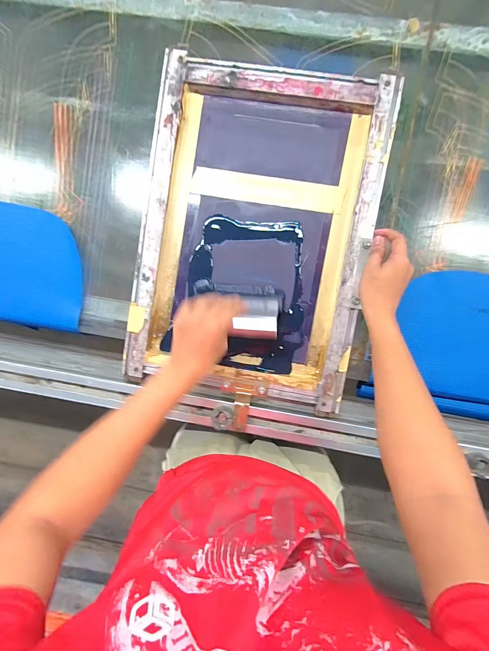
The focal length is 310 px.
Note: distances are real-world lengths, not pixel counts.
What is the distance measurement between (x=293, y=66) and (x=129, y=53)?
285 mm

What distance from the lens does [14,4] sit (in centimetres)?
54.6

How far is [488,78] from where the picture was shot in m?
0.508

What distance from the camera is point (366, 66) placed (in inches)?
20.49

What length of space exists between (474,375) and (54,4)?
990 millimetres

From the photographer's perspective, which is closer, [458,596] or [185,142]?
[458,596]

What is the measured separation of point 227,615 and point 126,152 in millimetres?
648

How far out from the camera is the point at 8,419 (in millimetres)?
1383

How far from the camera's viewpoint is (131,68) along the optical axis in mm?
545

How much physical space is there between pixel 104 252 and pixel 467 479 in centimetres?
63.6

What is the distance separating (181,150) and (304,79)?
0.758 ft

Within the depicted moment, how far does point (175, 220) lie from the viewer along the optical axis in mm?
565

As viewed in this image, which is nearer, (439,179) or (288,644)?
(288,644)

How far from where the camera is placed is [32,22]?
547 mm

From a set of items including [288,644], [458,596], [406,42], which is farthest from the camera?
[406,42]

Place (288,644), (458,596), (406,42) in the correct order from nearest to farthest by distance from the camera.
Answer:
(288,644) → (458,596) → (406,42)

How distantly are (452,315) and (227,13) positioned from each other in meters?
0.652

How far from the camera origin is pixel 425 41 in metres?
0.513

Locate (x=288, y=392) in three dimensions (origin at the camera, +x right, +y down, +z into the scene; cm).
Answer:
(7.8, 12.1, 56.2)

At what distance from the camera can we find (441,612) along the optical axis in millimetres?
243

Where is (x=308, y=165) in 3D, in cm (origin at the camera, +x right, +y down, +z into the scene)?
(11.2, -28.3, 55.2)

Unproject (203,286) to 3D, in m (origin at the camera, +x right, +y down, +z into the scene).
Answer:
(-0.075, -0.072, 0.575)

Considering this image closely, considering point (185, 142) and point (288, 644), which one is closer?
point (288, 644)
